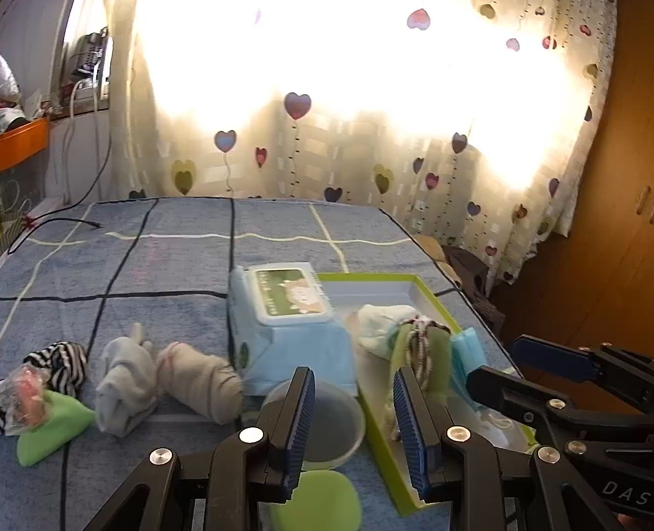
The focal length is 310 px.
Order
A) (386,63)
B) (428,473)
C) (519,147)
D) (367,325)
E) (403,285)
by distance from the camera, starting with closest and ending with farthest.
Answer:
(428,473), (367,325), (403,285), (386,63), (519,147)

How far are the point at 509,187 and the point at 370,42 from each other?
58.8 cm

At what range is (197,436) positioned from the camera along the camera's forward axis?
7.96 inches

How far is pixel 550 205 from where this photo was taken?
0.76 metres

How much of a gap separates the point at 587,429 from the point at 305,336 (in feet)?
0.66

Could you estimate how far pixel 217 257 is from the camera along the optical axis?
16.56 inches

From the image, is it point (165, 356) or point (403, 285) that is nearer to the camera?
point (165, 356)

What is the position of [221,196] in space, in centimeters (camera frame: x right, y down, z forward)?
(-21.5, -14.3, 59.2)

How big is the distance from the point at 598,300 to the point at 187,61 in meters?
1.24

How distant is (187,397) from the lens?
0.20 metres

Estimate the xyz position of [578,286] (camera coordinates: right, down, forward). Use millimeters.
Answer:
(807, 43, 741)

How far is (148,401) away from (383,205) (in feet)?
2.31

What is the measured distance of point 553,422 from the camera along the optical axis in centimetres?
8.1

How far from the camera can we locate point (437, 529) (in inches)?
6.23

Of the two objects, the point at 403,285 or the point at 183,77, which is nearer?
the point at 403,285

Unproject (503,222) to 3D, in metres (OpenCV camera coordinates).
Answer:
(0.565, -0.154, 0.866)

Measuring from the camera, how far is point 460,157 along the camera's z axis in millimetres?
803

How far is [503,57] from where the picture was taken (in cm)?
60.9

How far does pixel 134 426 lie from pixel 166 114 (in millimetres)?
565

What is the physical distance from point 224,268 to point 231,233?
104 millimetres

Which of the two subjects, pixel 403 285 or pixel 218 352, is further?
pixel 403 285

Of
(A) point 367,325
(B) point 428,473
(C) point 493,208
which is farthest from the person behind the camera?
(C) point 493,208

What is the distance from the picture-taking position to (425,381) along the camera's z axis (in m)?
0.23
